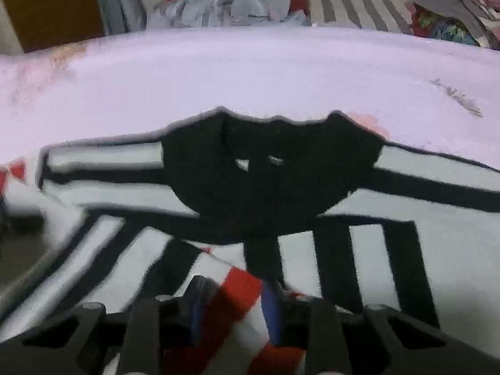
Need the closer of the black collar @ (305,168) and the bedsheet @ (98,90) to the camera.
The black collar.
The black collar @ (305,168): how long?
14.5 cm.
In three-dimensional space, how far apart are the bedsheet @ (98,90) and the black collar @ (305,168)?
26.3 cm.
